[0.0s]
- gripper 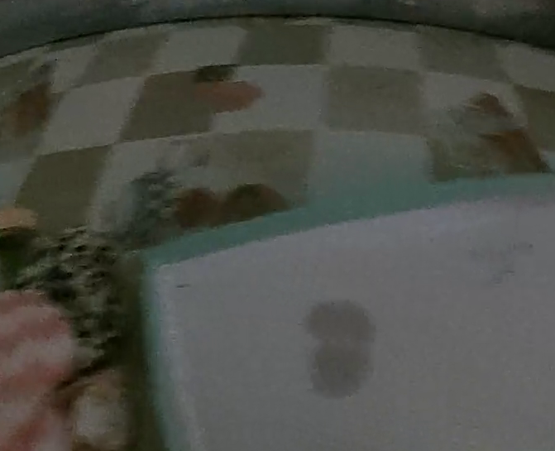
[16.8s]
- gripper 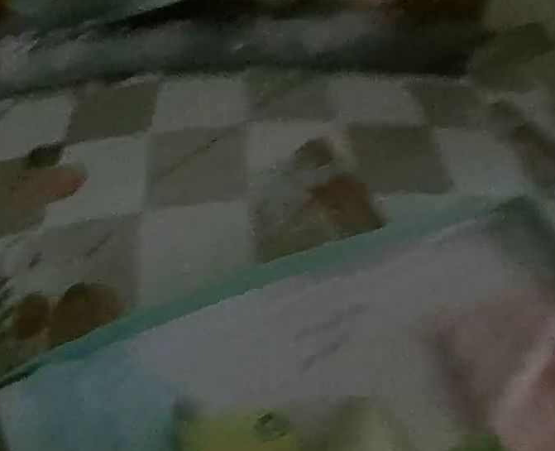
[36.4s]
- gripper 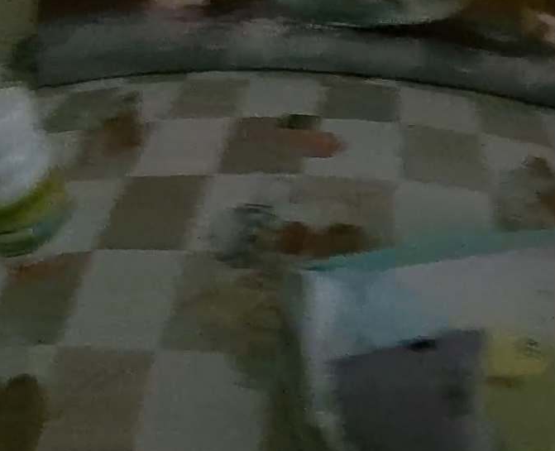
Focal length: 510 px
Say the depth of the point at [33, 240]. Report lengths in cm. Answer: 28.8 centimeters.
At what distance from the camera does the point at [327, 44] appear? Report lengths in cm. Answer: 42.5 centimeters.
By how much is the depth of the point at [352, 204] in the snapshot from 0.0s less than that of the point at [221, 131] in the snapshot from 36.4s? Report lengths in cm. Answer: 15.9 centimeters.
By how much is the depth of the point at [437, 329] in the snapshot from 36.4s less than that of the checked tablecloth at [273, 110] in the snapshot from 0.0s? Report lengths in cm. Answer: 7.8 centimeters.
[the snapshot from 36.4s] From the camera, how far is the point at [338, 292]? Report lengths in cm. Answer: 21.6 centimeters.
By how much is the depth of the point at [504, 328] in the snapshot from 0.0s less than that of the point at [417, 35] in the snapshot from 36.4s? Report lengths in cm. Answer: 20.3 centimeters.
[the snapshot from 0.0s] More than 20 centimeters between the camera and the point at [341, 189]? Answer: Yep.
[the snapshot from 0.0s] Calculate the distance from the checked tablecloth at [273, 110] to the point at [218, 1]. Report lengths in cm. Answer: 14.6 centimeters.
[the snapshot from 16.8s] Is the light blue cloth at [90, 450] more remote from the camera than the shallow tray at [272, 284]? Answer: Nope.
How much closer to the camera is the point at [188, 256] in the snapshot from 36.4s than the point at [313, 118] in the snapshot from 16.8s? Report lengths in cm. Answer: 4.5 centimeters.
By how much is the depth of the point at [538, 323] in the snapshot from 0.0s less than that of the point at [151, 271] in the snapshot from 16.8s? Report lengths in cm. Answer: 5.4 centimeters.
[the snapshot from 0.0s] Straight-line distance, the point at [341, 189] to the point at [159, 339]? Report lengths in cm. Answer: 12.3 centimeters.
